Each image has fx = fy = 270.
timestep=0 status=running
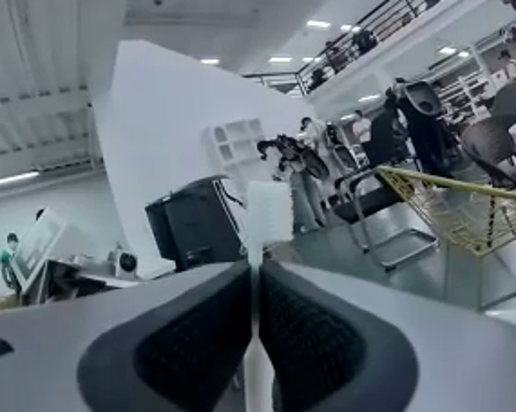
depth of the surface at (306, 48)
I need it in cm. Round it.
798
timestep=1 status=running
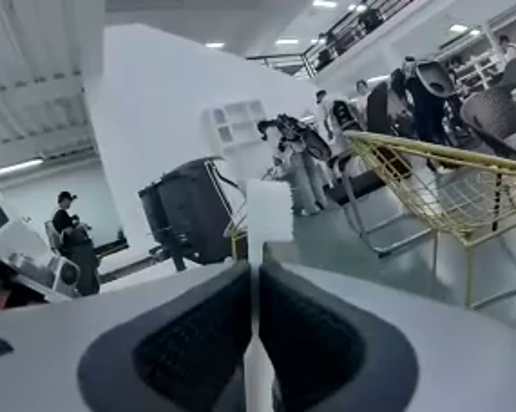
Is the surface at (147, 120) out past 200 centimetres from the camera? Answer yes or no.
yes
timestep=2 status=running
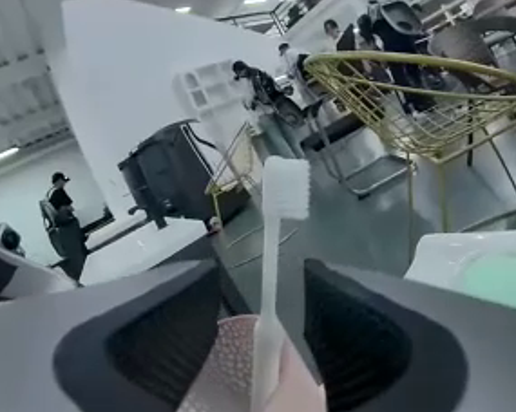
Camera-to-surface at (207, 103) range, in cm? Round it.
357
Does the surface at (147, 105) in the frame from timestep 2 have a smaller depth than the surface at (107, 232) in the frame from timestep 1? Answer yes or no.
yes
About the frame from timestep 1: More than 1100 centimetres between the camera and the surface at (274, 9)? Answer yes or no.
no
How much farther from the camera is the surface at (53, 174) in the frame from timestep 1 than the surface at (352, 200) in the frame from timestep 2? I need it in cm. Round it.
301
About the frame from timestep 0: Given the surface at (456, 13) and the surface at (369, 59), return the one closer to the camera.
surface at (456, 13)
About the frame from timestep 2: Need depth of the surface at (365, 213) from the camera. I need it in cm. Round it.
142
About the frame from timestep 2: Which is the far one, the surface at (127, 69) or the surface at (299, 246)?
surface at (127, 69)
